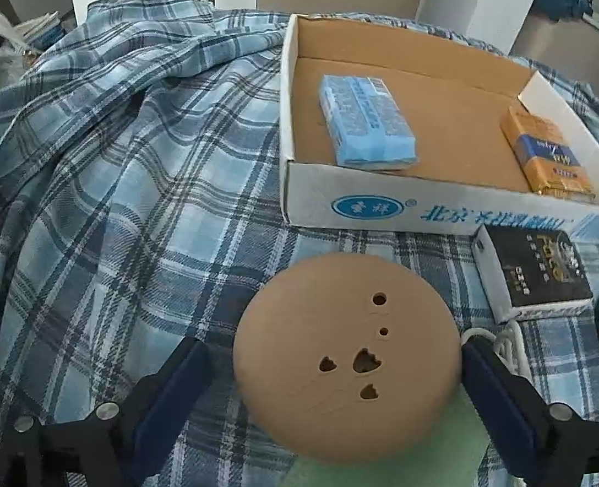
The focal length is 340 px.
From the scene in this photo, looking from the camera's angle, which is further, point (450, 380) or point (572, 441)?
point (450, 380)

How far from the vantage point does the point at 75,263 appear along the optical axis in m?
0.14

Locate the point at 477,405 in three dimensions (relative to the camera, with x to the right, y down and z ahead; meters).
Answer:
(0.055, 0.052, 0.088)

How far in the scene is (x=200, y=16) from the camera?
0.30 metres

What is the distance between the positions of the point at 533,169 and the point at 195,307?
0.22 metres

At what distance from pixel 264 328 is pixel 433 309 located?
2.38 inches

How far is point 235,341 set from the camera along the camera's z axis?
116 millimetres

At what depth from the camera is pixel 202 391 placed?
0.335 ft

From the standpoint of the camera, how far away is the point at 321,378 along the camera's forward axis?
101mm

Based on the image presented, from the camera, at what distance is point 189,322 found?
131mm

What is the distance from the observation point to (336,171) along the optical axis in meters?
0.12

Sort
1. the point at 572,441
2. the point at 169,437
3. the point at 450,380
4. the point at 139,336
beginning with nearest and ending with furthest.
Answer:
the point at 572,441 < the point at 169,437 < the point at 450,380 < the point at 139,336

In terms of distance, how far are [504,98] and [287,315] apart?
0.977 ft

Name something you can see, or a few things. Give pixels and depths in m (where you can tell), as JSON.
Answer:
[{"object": "blue tissue pack", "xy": [368, 123], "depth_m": 0.169}, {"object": "white cable", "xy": [508, 344]}, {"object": "orange pack", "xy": [549, 156], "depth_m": 0.191}, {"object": "blue plaid shirt", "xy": [87, 206], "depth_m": 0.161}]

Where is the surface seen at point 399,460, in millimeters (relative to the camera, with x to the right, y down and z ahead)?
(34, 79, 101)

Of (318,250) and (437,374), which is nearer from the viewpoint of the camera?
(437,374)

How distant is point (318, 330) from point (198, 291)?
5.8 centimetres

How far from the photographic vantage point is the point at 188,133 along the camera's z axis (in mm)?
193
